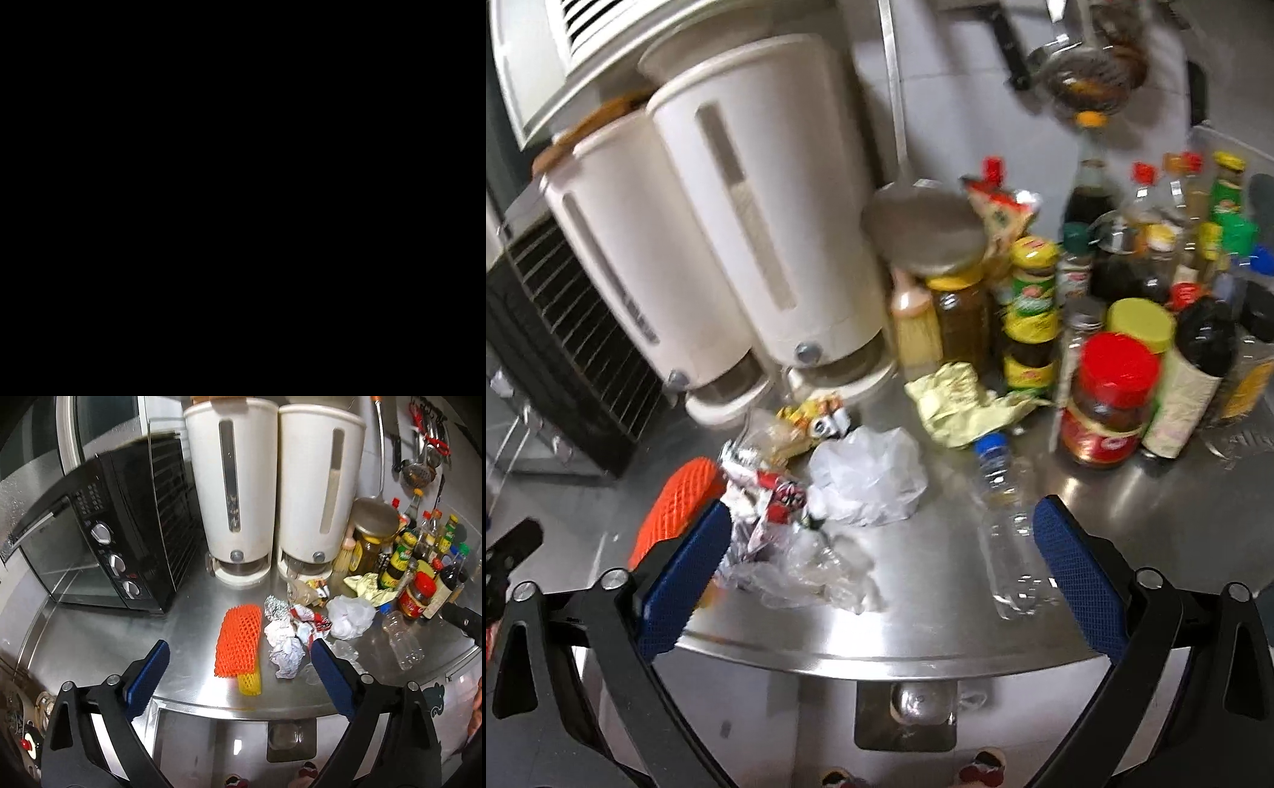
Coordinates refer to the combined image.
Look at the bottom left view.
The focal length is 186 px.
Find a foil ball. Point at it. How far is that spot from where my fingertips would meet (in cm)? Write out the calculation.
Where the fingertips would meet: pixel (240, 638), depth ≈ 13.1 cm
Foil ball: pixel (276, 607), depth ≈ 36.0 cm
Forward = object depth − fingertip depth = 36.0 − 13.1 = 22.9 cm
Right of the fingertips ≈ 6.9 cm
Down from the fingertips ≈ -0.1 cm
Distance = √(forward² + right² + down²) = √(22.9² + 6.9² + (-0.1)²) = 23.9 cm
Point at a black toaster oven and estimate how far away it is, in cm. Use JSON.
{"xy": [114, 532], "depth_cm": 23.1}
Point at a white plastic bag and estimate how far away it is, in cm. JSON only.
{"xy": [351, 618], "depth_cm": 28.9}
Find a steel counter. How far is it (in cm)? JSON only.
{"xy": [99, 643], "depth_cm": 33.7}
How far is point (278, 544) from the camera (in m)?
0.438
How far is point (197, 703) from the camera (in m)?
0.261
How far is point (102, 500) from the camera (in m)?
0.189
